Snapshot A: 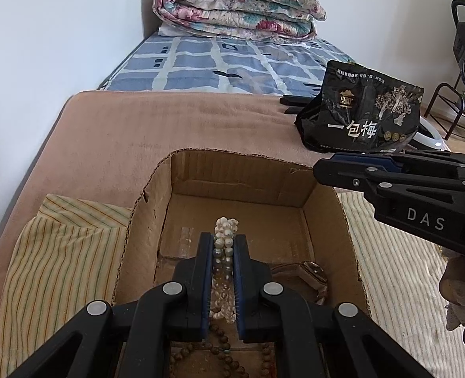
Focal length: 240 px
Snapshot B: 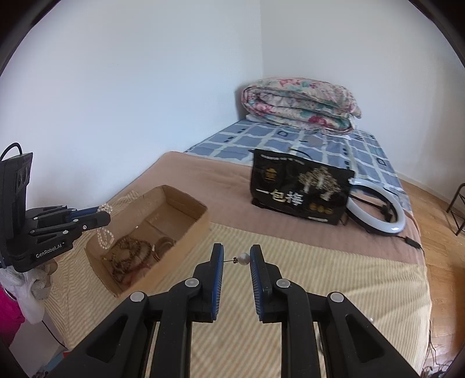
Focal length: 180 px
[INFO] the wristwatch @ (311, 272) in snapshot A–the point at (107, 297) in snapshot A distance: 183 mm
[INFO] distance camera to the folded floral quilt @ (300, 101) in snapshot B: 886 mm
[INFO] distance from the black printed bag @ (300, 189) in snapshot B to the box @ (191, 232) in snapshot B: 250 mm
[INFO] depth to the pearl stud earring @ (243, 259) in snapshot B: 118 mm
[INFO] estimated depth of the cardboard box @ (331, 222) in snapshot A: 219 mm
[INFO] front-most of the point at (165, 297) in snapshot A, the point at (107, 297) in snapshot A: The point at (165, 297) in snapshot A
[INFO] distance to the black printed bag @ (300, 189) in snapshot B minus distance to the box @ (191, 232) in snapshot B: 54 mm
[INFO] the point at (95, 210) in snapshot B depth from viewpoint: 176 mm
